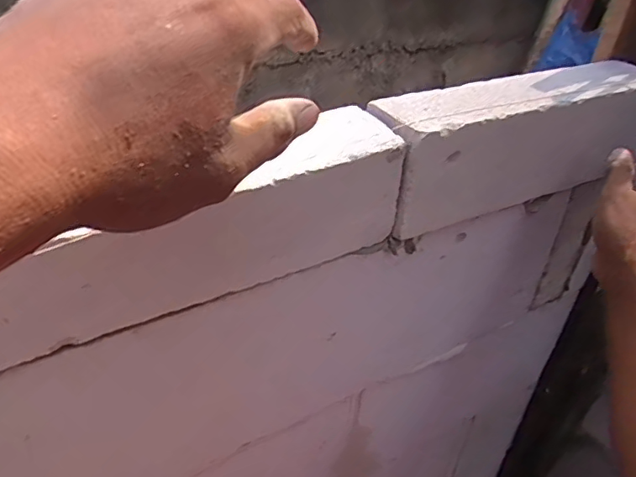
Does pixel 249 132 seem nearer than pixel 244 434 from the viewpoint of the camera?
Yes

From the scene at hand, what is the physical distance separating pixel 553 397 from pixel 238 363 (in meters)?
0.585

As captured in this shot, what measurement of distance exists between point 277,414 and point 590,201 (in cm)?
42.6

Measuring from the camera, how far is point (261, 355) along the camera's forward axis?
1.750 feet

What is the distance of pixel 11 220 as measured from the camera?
0.143 meters

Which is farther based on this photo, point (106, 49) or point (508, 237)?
point (508, 237)

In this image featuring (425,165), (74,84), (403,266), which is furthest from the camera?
(403,266)

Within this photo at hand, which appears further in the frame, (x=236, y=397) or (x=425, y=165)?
(x=236, y=397)

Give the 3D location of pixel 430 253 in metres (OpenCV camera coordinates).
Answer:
(0.108, 0.014, 0.535)

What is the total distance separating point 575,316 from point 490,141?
1.353 ft

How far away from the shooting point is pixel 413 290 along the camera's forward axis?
1.872 ft

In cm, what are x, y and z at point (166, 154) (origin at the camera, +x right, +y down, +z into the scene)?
(-4.7, -2.6, 17.7)

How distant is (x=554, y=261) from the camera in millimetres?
690

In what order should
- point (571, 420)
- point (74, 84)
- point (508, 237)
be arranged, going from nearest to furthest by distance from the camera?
1. point (74, 84)
2. point (508, 237)
3. point (571, 420)

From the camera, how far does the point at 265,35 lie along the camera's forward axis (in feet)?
0.678

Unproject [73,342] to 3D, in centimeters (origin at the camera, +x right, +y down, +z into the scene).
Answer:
(-16.0, 6.8, 37.4)

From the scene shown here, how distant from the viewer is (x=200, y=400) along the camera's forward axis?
0.549 metres

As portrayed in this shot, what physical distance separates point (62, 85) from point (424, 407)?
0.653m

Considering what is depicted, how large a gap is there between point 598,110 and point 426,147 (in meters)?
0.238

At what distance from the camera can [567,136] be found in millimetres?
569

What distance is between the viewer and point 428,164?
1.506ft

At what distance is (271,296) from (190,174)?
1.039 ft

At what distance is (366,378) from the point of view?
0.600 m
